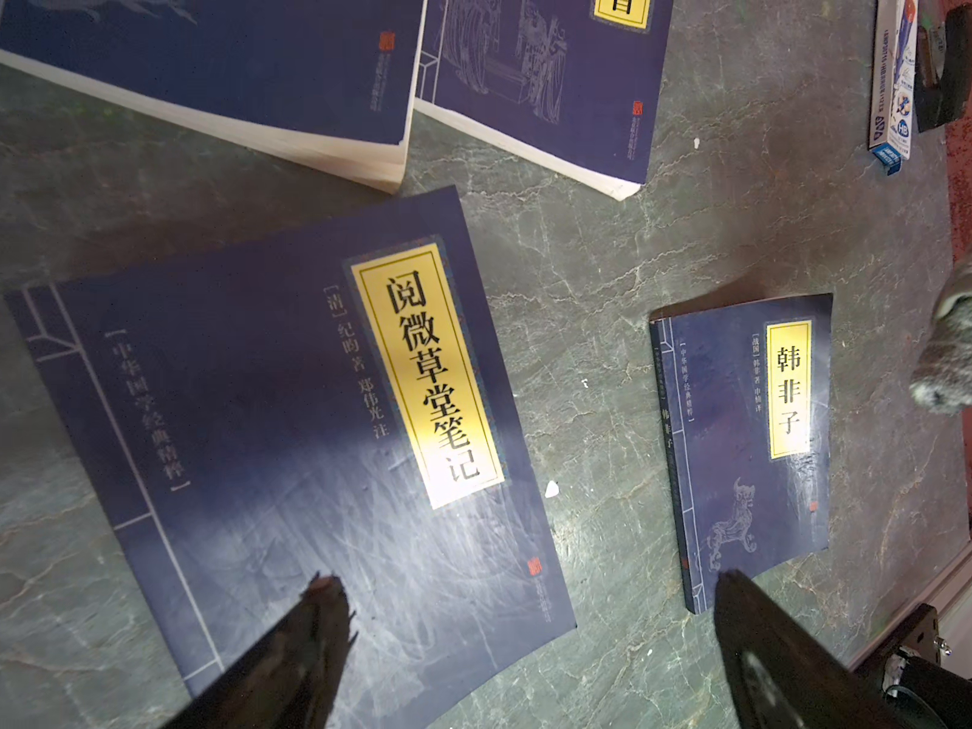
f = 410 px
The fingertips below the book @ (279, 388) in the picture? yes
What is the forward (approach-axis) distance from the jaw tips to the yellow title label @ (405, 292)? around 7.7 cm
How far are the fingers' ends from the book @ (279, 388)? around 10.3 cm
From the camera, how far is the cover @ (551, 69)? around 21.5 cm
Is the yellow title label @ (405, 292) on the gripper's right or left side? left
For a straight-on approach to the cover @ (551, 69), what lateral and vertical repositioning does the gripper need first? right: 1.0 cm and up: 11.9 cm
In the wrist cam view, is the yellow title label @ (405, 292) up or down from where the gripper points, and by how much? up: 4.3 cm
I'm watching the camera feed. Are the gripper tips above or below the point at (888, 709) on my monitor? above
